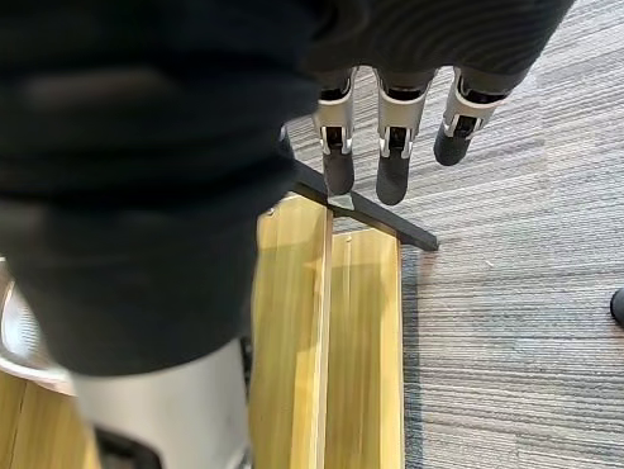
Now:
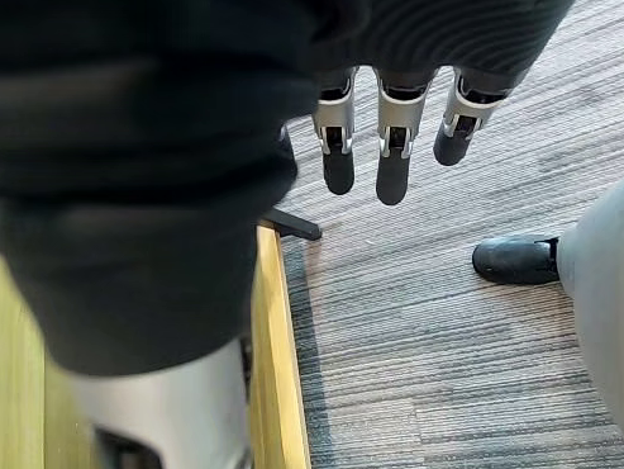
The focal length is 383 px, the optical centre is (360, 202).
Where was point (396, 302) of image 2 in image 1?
[511, 331]
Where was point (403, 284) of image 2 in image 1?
[521, 314]
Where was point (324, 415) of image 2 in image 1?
[418, 426]
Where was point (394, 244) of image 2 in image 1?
[517, 270]
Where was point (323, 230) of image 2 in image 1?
[441, 242]
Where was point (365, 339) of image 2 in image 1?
[471, 361]
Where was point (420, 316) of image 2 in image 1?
[537, 352]
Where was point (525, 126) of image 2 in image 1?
out of view
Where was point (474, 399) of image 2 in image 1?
[588, 455]
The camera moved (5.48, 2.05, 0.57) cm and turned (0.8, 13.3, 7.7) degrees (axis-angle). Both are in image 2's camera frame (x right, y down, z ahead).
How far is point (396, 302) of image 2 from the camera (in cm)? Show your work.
In image 1: (511, 331)
Lens distortion: small
Without the rotation = (511, 331) rotated by (-0.8, -13.3, -7.7) degrees = (431, 314)
Disparity in x = 431 - 396 = 35 px
Pixels from centre = 431 - 360 = 71 px
Depth = (focal length * move right - pixels from centre * move ahead) / disparity = (383 * 5.48 - 71 * 0.57) / 35 = (2098.84 - 40.47) / 35 = 2058.37 / 35 = 58.8 cm
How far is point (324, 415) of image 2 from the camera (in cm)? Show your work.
In image 1: (418, 426)
Lens distortion: small
Without the rotation = (418, 426) rotated by (-0.8, -13.3, -7.7) degrees = (359, 426)
Disparity in x = 359 - 324 = 35 px
Pixels from centre = 359 - 360 = -1 px
Depth = (focal length * move right - pixels from centre * move ahead) / disparity = (383 * 5.48 - (-1) * 0.57) / 35 = (2098.84 - (-0.57)) / 35 = 2099.41 / 35 = 60.0 cm
